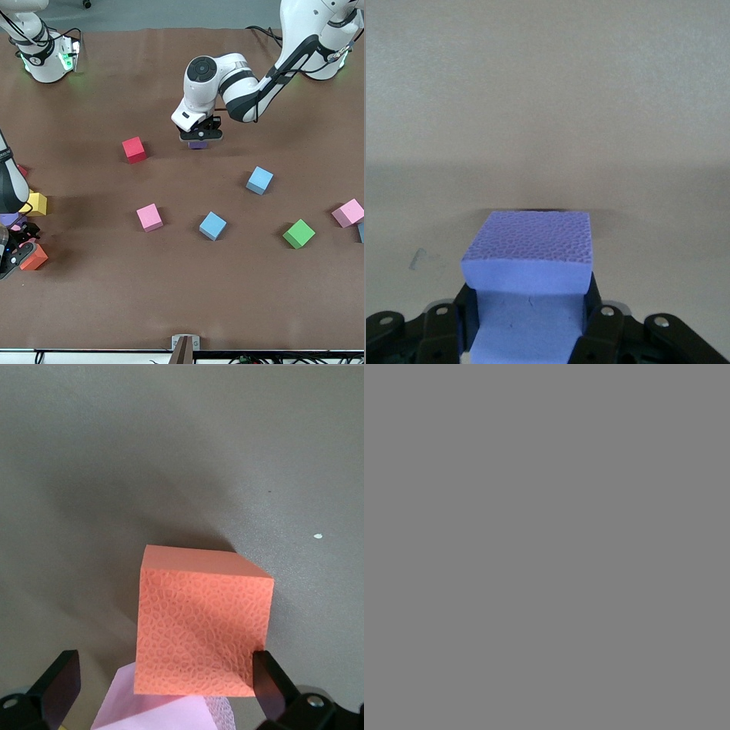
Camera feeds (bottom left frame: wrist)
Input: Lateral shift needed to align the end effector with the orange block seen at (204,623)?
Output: 2 cm right
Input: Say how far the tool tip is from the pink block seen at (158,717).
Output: roughly 3 cm
